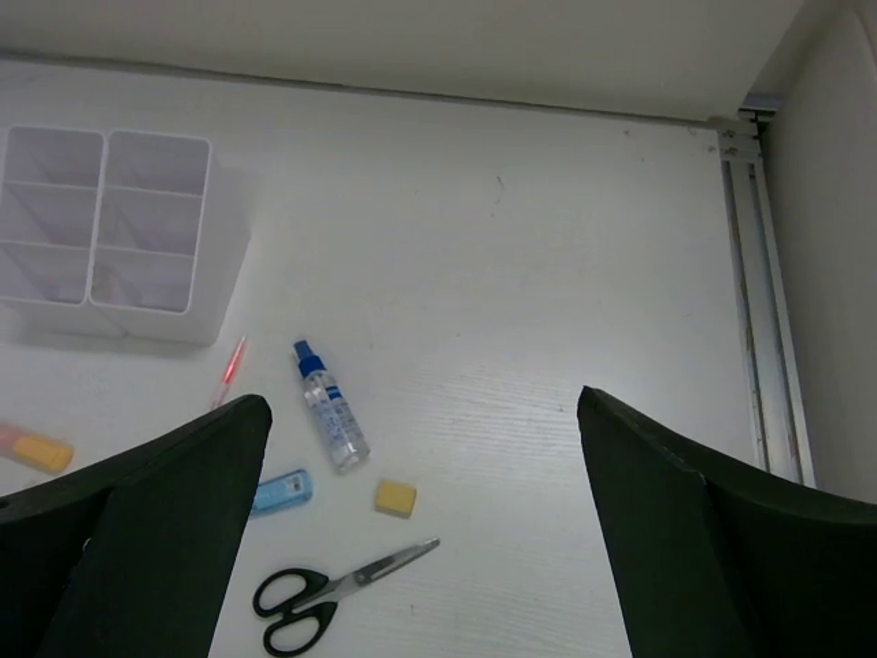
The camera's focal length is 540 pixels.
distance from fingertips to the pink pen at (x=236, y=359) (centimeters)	43.0
